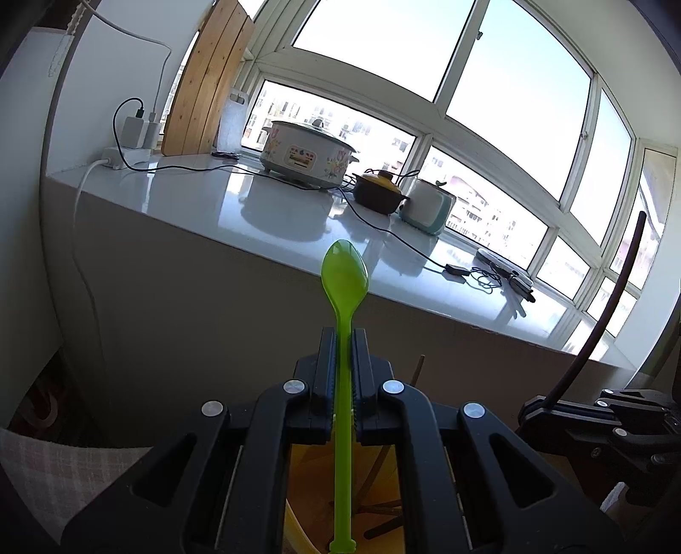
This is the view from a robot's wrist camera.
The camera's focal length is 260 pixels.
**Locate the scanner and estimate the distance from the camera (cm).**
I can't spot any scanner.

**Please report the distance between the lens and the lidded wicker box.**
The camera can't see the lidded wicker box from here.

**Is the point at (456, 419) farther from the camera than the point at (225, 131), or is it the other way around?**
The point at (225, 131) is farther.

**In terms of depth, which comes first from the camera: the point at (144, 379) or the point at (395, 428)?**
The point at (395, 428).

